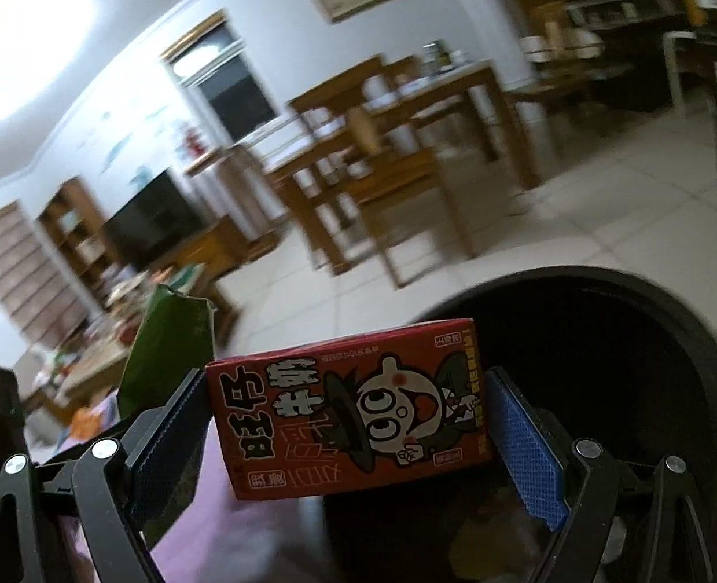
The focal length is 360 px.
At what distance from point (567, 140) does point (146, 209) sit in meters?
4.08

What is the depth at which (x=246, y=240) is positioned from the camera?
3648 millimetres

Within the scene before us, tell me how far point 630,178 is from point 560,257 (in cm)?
81.3

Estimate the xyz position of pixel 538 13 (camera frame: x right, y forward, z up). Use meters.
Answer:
(1.435, 1.894, 2.131)

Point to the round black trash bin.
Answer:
(688,334)

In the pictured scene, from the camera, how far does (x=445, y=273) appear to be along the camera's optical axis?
5.720 feet

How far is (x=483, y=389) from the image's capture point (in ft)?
0.35

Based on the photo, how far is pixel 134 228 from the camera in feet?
11.30

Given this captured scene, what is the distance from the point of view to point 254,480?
0.10 metres

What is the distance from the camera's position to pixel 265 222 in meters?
3.55

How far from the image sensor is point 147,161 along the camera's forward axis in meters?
3.40

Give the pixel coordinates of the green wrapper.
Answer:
(168,352)

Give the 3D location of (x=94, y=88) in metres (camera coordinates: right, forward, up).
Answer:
(-3.079, 2.856, 2.377)

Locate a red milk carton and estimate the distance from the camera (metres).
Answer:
(350, 415), 0.105 metres

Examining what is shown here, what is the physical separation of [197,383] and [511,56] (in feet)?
12.21

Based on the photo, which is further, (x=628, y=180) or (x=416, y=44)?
(x=416, y=44)

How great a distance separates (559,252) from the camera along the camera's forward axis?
1.43 metres

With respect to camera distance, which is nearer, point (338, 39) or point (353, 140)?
point (353, 140)

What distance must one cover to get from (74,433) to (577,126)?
339.2 centimetres

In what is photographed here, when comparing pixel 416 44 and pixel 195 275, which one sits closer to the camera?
pixel 195 275
